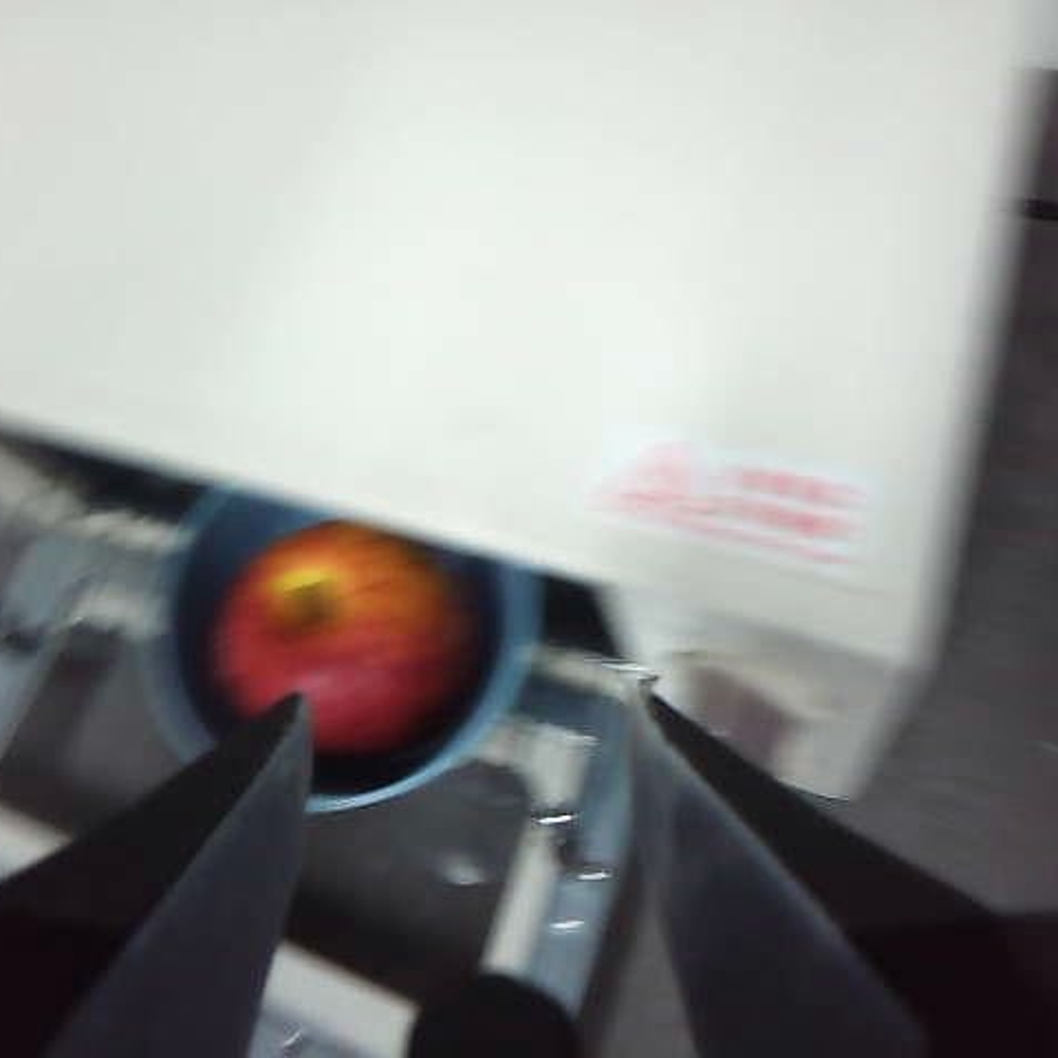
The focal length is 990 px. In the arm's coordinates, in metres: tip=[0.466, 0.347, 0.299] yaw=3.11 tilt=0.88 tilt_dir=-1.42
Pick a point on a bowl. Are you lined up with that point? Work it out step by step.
Bowl: pixel (497, 662)
Where the gripper would land if lowered straight down: (621, 940)
Gap right in the picture ~ -0.025 m
Gap up in the picture ~ 0.066 m
Picture right, in the arm's axes = (cos(yaw), sin(yaw)) = (cos(3.11), sin(3.11)) = (-1.000, 0.032)
Picture up, in the arm's axes = (-sin(yaw), cos(yaw)) = (-0.032, -1.000)
Move = gap right * picture right + gap up * picture up = -0.025 * (-1.000, 0.032) + 0.066 * (-0.032, -1.000) = (0.023, -0.067) m
New position = tip + move = (0.466, 0.347) + (0.023, -0.067) = (0.489, 0.280) m
Distance to move = sqrt(0.023**2 + (-0.067)**2) = 0.071 m
Lined up (within 0.02 m)? 0.071 >= 0.02, so no
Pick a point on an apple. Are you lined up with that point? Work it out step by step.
Apple: pixel (344, 640)
Where the gripper would land if lowered straight down: (621, 940)
Gap right in the picture ~ -0.069 m
Gap up in the picture ~ 0.070 m
Picture right, in the arm's axes = (cos(yaw), sin(yaw)) = (cos(3.11), sin(3.11)) = (-1.000, 0.032)
Picture up, in the arm's axes = (-sin(yaw), cos(yaw)) = (-0.032, -1.000)
Move = gap right * picture right + gap up * picture up = -0.069 * (-1.000, 0.032) + 0.070 * (-0.032, -1.000) = (0.067, -0.072) m
New position = tip + move = (0.466, 0.347) + (0.067, -0.072) = (0.533, 0.275) m
Distance to move = sqrt(0.067**2 + (-0.072)**2) = 0.098 m
Lined up (within 0.02 m)? 0.098 >= 0.02, so no
